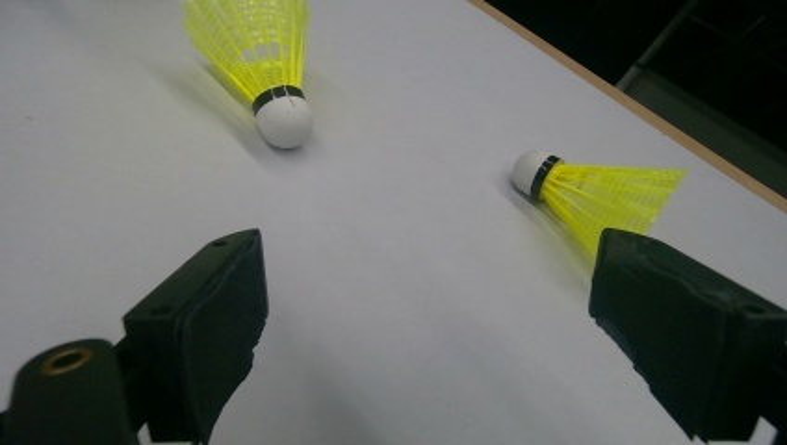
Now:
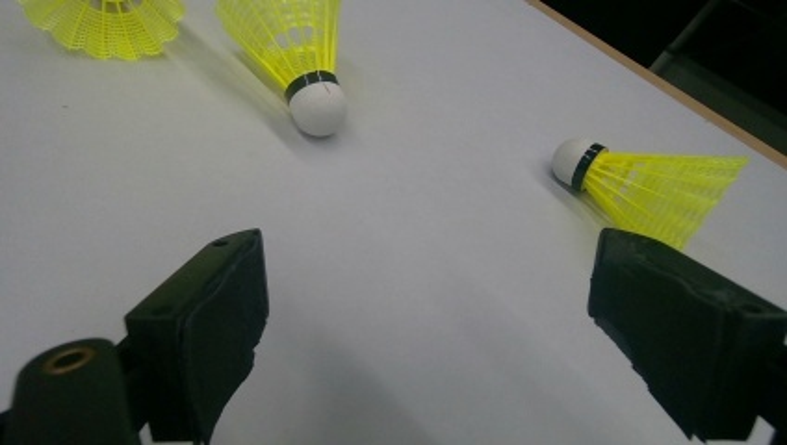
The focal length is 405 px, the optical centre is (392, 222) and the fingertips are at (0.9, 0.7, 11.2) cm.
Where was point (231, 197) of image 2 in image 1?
[198, 207]
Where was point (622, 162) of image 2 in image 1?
[576, 173]
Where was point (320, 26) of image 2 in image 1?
[286, 43]
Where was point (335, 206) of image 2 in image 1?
[300, 216]
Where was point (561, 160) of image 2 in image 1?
[521, 171]
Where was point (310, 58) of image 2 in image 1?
[277, 73]
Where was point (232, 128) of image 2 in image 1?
[200, 140]
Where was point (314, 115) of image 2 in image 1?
[281, 128]
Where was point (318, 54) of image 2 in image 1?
[284, 70]
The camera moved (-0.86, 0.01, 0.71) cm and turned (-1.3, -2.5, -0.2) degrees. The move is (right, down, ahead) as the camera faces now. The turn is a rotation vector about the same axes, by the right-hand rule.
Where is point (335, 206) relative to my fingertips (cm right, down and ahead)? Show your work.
Same point in image 1: (300, 216)
Lens distortion: small
Corrected for the turn = (300, 216) rotated by (1.3, 2.5, 0.2) degrees = (318, 207)
Disparity in x = 318 - 335 = -17 px
Pixels from centre = 318 - 392 = -74 px
Depth = (focal length × move right - pixels from centre × move ahead) / disparity = (405 × (-0.86) - (-74) × 0.71) / (-17) = (-348.3 - (-52.54)) / (-17) = -295.76 / (-17) = 17.4 cm
Right of the camera = (x - centre x) × depth / focal length = (335 - 392) × 17.4 / 405 = -2.4 cm
Down from the camera = (y - centre y) × depth / focal length = (206 - 222) × 17.4 / 405 = -0.7 cm
From the fingertips = (right, down, depth) - fingertips = (-2.4, -0.7, 17.4) - (0.9, 0.7, 11.2) = (-3.3, -1.4, 6.2) cm
Between the fingers? no
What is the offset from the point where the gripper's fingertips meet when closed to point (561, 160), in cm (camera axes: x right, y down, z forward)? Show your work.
Same point in image 1: (521, 171)
Lens distortion: small
Corrected for the turn = (521, 171) rotated by (1.3, 2.5, 0.2) degrees = (541, 161)
Disparity in x = 541 - 561 = -20 px
Pixels from centre = 541 - 392 = 149 px
Depth = (focal length × move right - pixels from centre × move ahead) / disparity = (405 × (-0.86) - 149 × 0.71) / (-20) = (-348.3 - 105.79) / (-20) = -454.09 / (-20) = 22.7 cm
Right of the camera = (x - centre x) × depth / focal length = (561 - 392) × 22.7 / 405 = 9.5 cm
Down from the camera = (y - centre y) × depth / focal length = (160 - 222) × 22.7 / 405 = -3.5 cm
From the fingertips = (right, down, depth) - fingertips = (9.5, -3.5, 22.7) - (0.9, 0.7, 11.2) = (8.6, -4.2, 11.5) cm
Between the fingers? no
